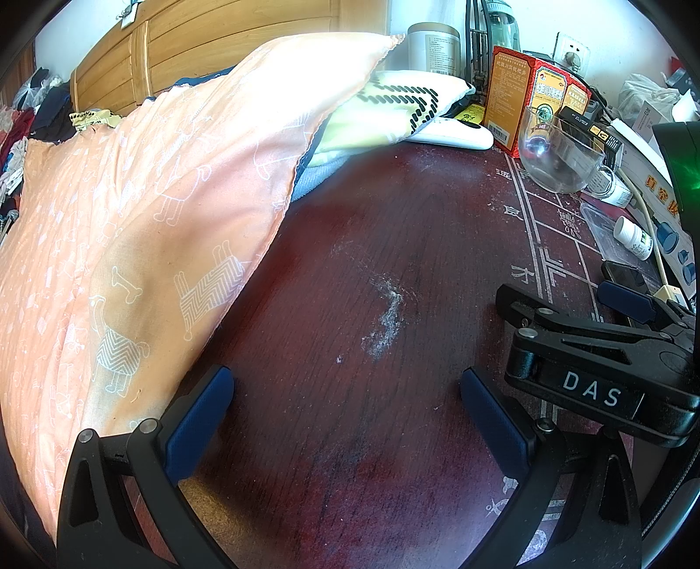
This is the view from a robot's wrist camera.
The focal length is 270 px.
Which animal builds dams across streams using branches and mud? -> The beaver.
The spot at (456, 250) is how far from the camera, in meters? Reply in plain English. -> The camera sees the spot at (456, 250) at a depth of 0.147 m.
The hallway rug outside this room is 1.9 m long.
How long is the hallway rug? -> The hallway rug is 1.9 m long.
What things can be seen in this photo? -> A dark-red table, peach patterned fabric, black gripper parts with blue pads, a red and gold box, a clear bowl, a small white bottle, a wall socket and a wooden headboard.
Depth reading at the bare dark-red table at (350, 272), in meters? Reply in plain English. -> The bare dark-red table at (350, 272) is at a depth of 0.137 m.
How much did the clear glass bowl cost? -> Can't tell from the photo.
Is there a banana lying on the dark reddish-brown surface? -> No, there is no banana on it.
